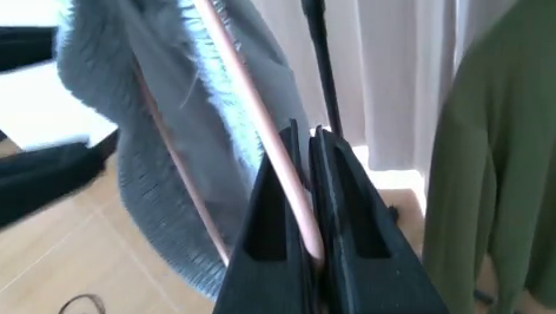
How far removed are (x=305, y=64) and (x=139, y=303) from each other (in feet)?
3.02

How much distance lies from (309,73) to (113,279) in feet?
3.18

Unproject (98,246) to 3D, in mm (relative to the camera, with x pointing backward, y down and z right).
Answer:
(-1442, 338, -682)

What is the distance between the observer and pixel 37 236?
5.154 feet

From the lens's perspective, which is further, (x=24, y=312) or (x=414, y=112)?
(x=24, y=312)

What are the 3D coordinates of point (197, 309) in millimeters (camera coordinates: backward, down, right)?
(-1166, 467, -247)

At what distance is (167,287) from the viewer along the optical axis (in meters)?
1.24

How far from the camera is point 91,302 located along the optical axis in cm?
129.1

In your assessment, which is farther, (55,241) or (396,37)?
(55,241)

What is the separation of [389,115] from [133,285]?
0.99m

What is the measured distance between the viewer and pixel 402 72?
2.877 ft

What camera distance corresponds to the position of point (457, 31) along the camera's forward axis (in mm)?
725

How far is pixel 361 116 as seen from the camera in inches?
42.87

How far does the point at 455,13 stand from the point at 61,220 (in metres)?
1.61

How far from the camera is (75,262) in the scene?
1.42 meters

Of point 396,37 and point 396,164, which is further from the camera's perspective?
point 396,164

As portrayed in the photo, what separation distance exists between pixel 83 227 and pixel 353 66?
1239 millimetres

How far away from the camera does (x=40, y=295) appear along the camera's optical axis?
1373 mm

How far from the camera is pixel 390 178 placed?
1196 millimetres

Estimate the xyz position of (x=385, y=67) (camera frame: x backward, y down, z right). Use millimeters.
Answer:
(-894, -208, 252)

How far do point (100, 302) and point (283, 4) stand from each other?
3.660ft
